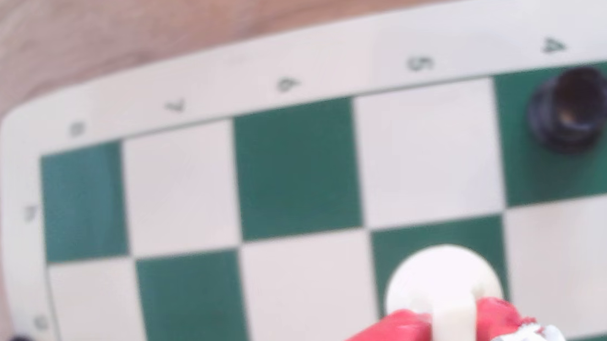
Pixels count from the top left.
Prompt: How much more depth does point 26,161 have than point 478,47?
Response: 0.038 m

Prompt: What's the range from the camera to point 120,305?
Response: 0.207 m

Prompt: How far does point 478,47 sit from point 250,226?
Response: 0.082 m

Prompt: What's the z-distance of point 256,251 from the camera?
Response: 0.196 m

Prompt: What's the distance to point 578,78 from the camera position?
Response: 0.145 m

Prompt: Point 250,226 — depth?
Response: 0.196 m

Prompt: Point 506,231 — depth?
Response: 0.178 m

Prompt: What is the true 3D distance from point 578,78 to point 120,305?
Response: 0.152 m

